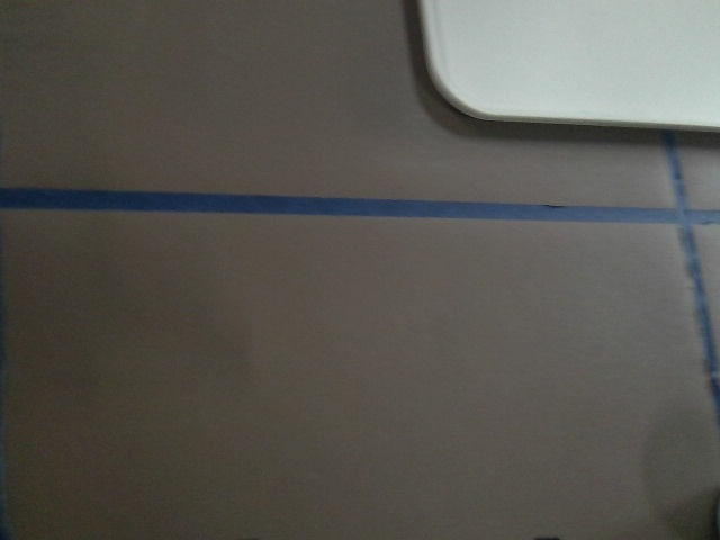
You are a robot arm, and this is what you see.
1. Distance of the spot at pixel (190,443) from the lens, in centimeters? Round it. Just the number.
25
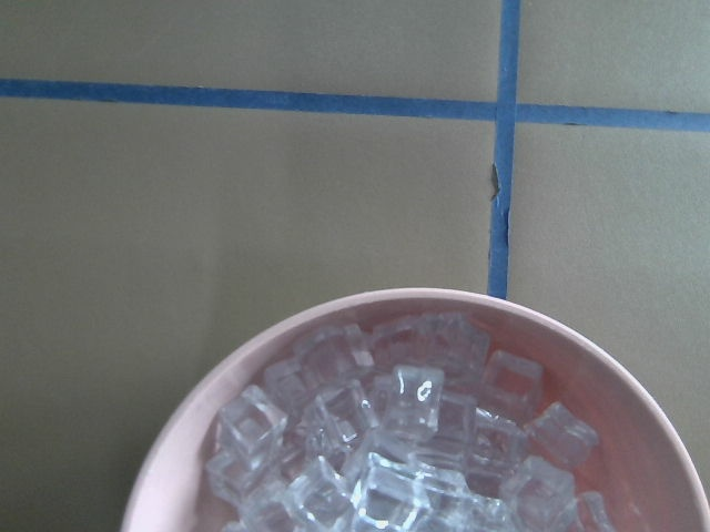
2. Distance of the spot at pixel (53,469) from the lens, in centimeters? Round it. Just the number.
27
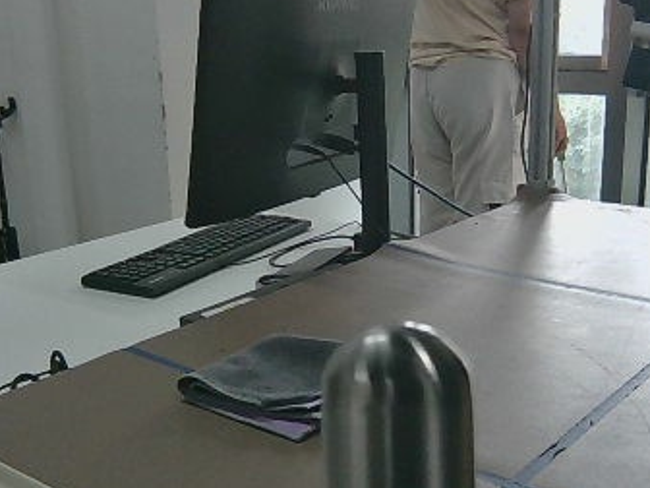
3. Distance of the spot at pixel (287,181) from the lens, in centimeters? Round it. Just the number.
123
